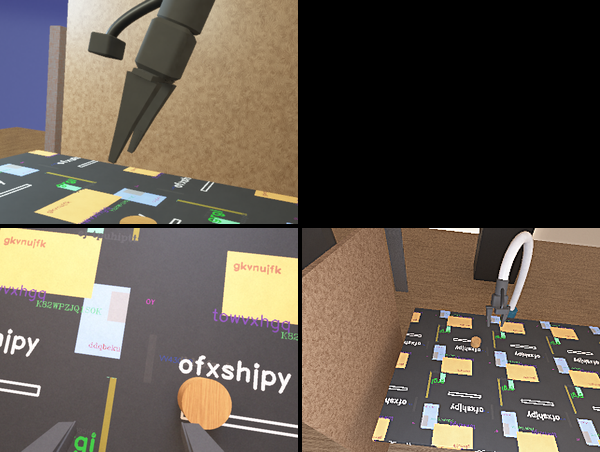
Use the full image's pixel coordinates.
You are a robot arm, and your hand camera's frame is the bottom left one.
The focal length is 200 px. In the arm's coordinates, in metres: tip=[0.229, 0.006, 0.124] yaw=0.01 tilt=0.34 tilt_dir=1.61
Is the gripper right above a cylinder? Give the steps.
Cylinder: at (205, 402)
Where the gripper would land: (140, 392)
Error right in the image ~ 0.071 m
Error up in the image ~ -0.006 m
Image right, in the arm's axes = (cos(yaw), sin(yaw)) = (cos(0.01), sin(0.01)) = (1.000, 0.010)
Image up, in the arm's axes = (-sin(yaw), cos(yaw)) = (-0.010, 1.000)
Move = error right * image right + error up * image up = 0.071 * (1.000, 0.010) + (-0.006) * (-0.010, 1.000) = (0.071, -0.005) m
New position = tip + move = (0.229, 0.006) + (0.071, -0.005) = (0.300, 0.001) m
Length of the move = sqrt(0.071**2 + (-0.005)**2) = 0.071 m
Lined up (within 0.02 m)? 0.071 >= 0.02, so no
